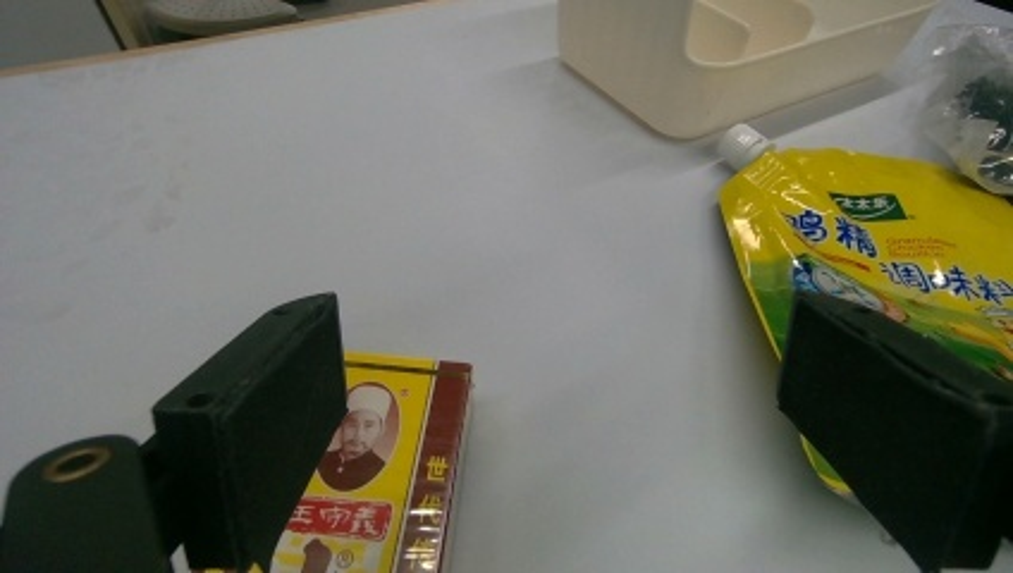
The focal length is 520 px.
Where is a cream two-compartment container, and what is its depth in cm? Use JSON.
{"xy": [701, 63], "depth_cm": 25.1}
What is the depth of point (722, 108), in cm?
27.7
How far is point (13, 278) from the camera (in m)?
0.210
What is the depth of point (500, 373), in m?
0.190
